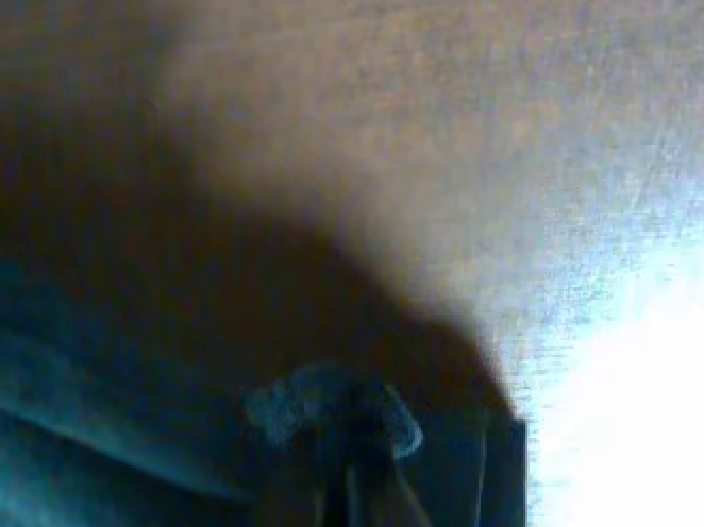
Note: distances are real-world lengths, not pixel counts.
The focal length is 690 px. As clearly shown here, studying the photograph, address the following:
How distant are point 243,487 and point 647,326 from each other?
115 mm

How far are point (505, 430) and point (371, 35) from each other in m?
0.11

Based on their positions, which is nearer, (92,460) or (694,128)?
(694,128)

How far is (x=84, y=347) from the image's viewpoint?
0.629 feet

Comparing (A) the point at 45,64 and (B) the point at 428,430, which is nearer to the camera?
(A) the point at 45,64

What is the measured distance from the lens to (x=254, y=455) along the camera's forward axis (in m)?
0.19

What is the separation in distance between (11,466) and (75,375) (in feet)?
0.11

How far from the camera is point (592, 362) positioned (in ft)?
0.60

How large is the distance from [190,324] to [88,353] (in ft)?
0.10

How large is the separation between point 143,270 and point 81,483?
6.3cm

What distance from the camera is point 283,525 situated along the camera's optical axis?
0.222 feet

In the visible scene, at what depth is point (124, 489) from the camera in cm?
19.4

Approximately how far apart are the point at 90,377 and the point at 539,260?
0.12 meters

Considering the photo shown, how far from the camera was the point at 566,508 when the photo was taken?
0.650 ft

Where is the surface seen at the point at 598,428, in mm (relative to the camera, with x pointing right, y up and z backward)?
(66, -44, -189)

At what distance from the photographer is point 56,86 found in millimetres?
172

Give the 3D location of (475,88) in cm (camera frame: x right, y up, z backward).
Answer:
(2.9, 4.2, -16.2)

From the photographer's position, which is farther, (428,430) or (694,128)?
(428,430)

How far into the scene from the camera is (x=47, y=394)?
0.623 feet

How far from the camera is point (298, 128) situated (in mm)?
170

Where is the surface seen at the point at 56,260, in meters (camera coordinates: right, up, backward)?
(-0.082, 0.001, -0.188)
